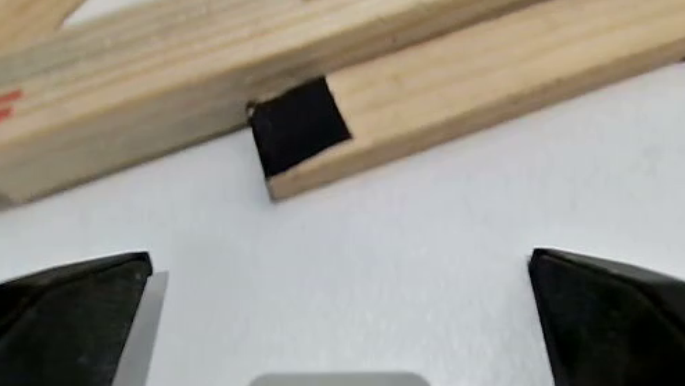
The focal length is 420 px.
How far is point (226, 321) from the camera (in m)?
0.101
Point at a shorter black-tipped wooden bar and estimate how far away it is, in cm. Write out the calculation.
Position in the image: (508, 72)
Endpoints: (495, 17), (527, 113)
Apparent size = sqrt((527 - 495)^2 + (113 - 17)^2) = 101 px
Physical size: about 2.9 cm
Distance = focal length * physical size / apparent size = 420 * 2.9 / 101 = 12.1 cm
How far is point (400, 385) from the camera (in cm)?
9.1
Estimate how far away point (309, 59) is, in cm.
11.0
